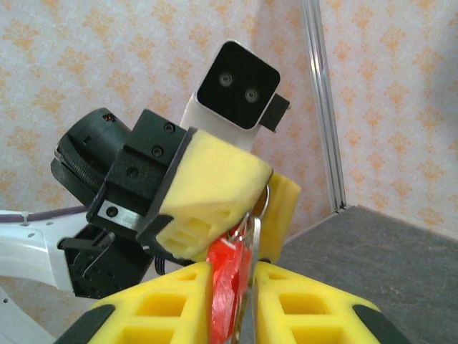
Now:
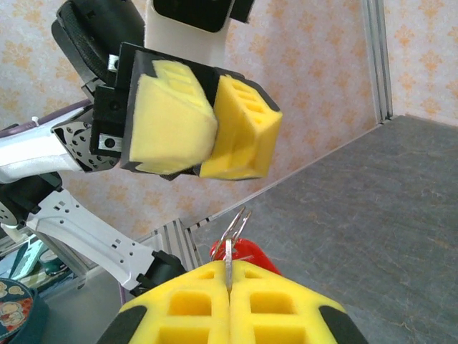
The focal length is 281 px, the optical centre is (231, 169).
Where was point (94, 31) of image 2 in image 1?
moved
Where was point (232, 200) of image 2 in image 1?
hidden
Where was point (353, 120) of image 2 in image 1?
[310, 207]
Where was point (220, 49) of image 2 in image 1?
moved
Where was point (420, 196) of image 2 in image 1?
[380, 292]
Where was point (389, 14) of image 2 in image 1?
[339, 118]
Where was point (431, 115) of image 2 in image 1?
[380, 207]
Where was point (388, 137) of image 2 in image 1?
[345, 227]
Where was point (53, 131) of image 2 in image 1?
moved
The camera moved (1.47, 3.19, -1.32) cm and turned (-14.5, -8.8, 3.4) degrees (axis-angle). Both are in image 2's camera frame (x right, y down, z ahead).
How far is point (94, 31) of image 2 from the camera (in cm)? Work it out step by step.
Match in image 1: it moved, so can't triangulate
Estimated depth ≈ 20.5 cm
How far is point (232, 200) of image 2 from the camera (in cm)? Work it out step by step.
Match in image 1: hidden, so can't triangulate
Estimated depth ≈ 85.5 cm
